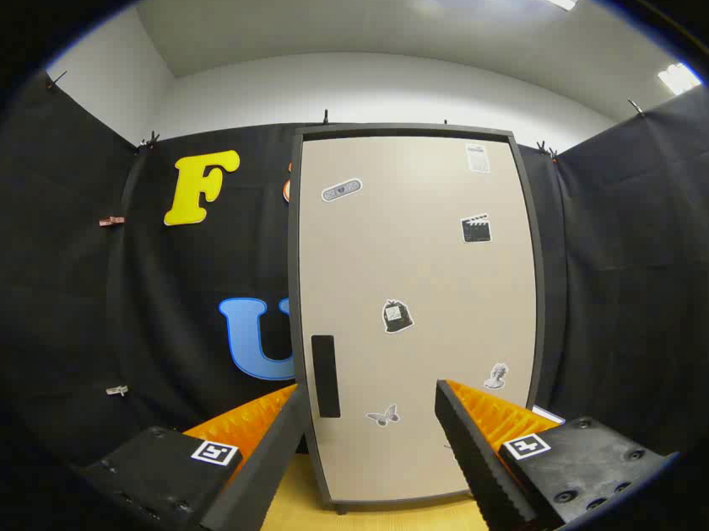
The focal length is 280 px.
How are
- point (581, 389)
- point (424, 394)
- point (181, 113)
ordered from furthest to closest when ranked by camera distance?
point (181, 113) → point (581, 389) → point (424, 394)

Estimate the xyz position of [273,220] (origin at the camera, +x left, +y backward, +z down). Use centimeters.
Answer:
(25.3, -83.0, -16.1)

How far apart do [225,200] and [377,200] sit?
0.640m

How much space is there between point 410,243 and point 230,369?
2.321ft

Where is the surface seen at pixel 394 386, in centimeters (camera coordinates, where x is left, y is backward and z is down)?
(-5.5, -35.6, 19.8)

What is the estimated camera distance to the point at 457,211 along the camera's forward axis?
382 mm

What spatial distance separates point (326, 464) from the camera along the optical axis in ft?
1.125

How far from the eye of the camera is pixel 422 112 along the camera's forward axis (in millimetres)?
1021

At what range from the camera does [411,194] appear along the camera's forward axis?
38.9 cm

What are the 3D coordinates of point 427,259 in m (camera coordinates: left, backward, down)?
(-0.102, -0.376, -0.010)

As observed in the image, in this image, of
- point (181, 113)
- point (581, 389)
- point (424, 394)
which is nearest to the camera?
point (424, 394)

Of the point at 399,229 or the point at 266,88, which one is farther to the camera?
the point at 266,88

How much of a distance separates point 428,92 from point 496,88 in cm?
47.8

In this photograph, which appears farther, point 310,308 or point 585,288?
point 585,288

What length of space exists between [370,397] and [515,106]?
5.411 feet

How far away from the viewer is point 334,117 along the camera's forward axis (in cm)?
97.4

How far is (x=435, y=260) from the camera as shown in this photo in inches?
14.77

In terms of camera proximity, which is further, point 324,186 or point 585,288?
point 585,288

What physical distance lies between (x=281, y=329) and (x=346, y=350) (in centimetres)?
46.9

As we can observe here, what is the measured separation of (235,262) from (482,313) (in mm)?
703

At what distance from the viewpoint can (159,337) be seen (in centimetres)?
70.7

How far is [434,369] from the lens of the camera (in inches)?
14.00

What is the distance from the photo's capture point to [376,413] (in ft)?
1.154
